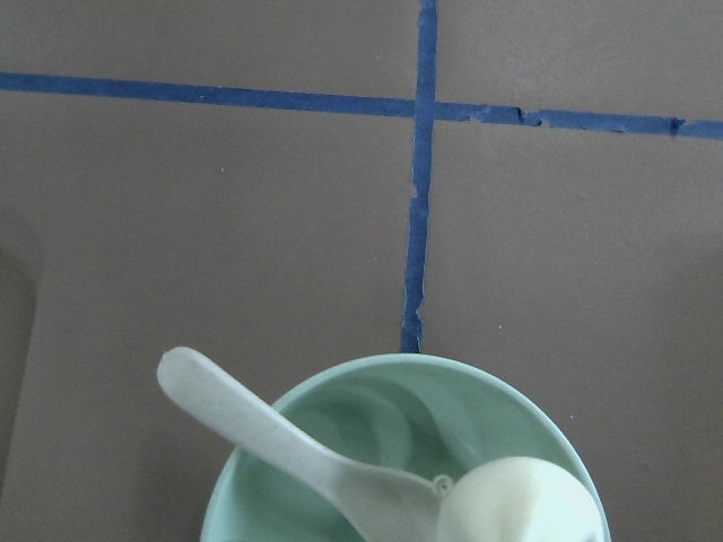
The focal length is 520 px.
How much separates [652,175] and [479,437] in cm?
15.6

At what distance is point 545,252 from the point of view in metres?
0.25

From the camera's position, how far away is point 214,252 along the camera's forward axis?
9.87 inches

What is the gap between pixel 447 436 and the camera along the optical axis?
0.22 meters

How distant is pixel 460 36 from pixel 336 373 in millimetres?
192

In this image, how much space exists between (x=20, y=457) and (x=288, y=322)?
0.13 metres

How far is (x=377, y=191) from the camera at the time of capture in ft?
0.84

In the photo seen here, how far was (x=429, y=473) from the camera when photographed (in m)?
0.22

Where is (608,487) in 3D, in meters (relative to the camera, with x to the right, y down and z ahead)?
(0.108, 0.096, 0.229)

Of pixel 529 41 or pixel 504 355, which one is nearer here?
pixel 504 355

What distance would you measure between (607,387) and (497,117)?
14.0 centimetres

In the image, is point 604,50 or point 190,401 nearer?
point 190,401

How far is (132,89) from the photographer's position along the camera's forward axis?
26.8 centimetres

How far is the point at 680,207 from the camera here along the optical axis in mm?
255

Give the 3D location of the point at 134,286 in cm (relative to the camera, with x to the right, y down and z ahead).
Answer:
(-10.8, 0.8, 24.7)

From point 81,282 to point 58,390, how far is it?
0.164 ft

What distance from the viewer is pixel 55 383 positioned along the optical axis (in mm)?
238

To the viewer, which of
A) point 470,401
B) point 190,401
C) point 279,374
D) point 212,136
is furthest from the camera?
point 212,136

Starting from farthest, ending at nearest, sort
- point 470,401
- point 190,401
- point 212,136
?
point 212,136, point 470,401, point 190,401

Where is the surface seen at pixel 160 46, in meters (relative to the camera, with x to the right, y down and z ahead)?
(-0.106, -0.117, 0.273)

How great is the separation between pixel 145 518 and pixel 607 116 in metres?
0.29

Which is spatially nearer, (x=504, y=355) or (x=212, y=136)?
(x=504, y=355)

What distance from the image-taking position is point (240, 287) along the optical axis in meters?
0.25
